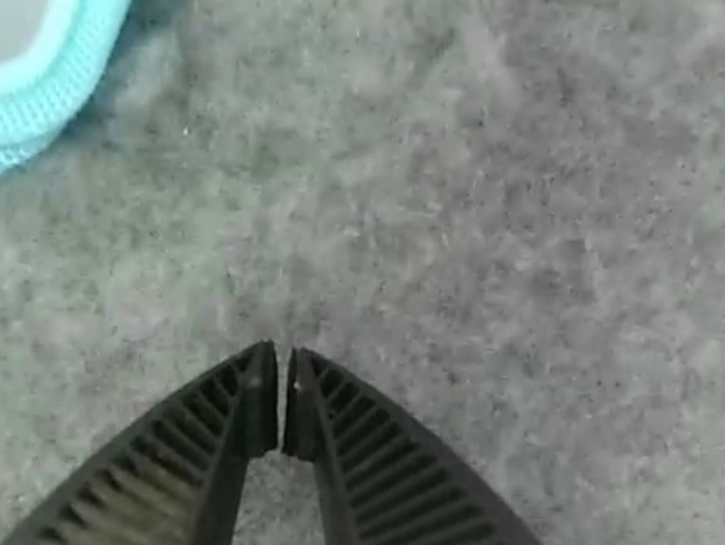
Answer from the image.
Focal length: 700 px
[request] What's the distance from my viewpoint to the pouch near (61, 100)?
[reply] 11.5 centimeters.
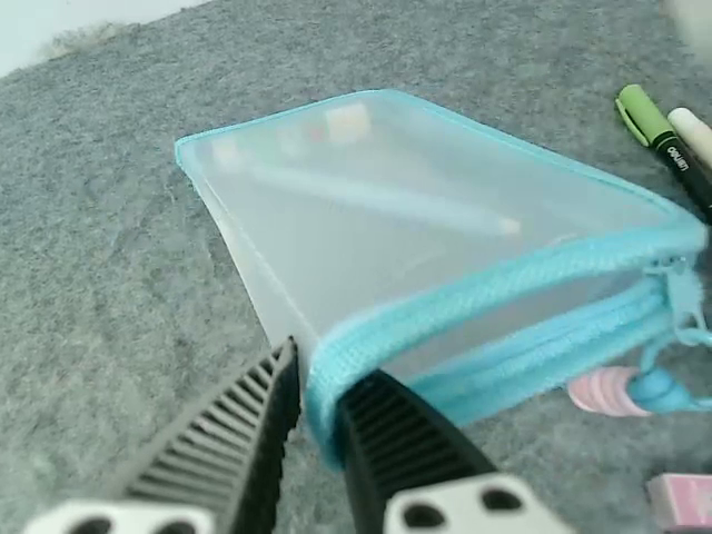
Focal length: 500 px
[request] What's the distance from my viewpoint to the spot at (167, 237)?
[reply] 25.1 centimeters.
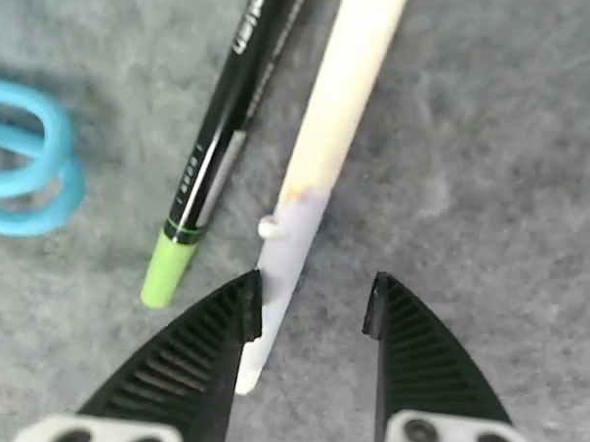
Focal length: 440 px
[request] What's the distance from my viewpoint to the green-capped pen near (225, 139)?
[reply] 10.2 centimeters.
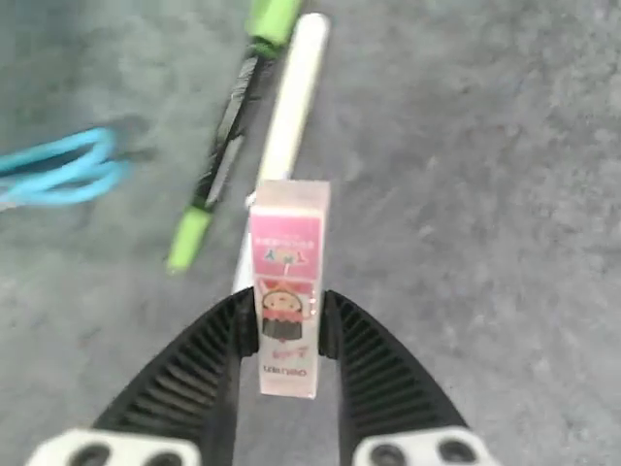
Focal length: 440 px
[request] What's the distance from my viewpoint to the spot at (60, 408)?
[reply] 20.5 centimeters.
